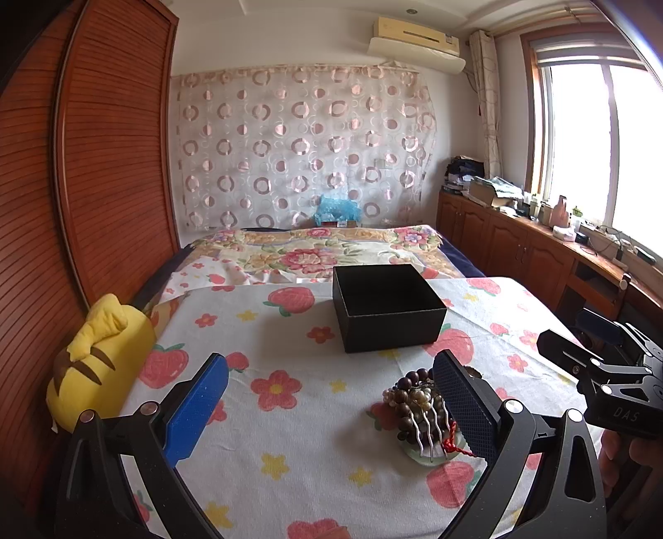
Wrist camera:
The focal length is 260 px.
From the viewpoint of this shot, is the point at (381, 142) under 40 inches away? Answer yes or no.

no

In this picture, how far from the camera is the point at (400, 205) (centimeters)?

around 212.6 centimeters

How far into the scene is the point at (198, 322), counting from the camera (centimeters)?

around 34.4 centimeters

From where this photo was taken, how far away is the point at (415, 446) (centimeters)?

around 19.1 centimeters

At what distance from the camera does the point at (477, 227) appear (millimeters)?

around 1687 millimeters

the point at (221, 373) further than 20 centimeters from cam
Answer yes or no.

no

